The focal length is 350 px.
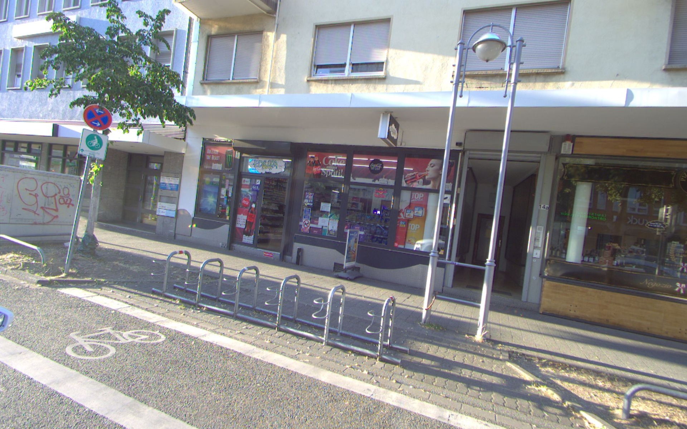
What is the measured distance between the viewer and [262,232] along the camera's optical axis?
42.1ft

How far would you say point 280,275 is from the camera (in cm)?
801

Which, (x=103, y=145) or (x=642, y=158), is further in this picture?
(x=642, y=158)

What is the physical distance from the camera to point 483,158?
7.99 metres

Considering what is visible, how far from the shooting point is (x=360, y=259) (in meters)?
9.08

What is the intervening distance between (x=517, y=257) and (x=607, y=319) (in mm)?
3755

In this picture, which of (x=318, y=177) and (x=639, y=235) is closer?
(x=318, y=177)

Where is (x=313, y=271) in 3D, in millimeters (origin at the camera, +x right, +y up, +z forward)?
(-829, -1176, 9158)

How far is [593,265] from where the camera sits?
8744 millimetres

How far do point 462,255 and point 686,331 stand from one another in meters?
5.21

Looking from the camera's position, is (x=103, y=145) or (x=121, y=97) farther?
(x=121, y=97)

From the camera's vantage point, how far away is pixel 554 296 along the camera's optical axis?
732cm

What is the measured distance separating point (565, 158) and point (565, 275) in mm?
2331

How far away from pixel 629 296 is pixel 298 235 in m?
7.48

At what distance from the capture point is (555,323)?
6.87 m

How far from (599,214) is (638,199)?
9.56 metres

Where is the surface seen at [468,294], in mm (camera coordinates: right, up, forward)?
(2811, -1550, 8038)

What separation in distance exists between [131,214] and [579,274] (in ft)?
50.2

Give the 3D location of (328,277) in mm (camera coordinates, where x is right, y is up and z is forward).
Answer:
(-391, -1237, 8439)

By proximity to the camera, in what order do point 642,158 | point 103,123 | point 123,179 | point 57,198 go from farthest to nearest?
point 123,179, point 57,198, point 642,158, point 103,123

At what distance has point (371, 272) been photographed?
29.5 ft

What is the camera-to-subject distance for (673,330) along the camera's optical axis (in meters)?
6.55

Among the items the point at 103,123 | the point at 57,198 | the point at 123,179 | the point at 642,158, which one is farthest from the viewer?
the point at 123,179
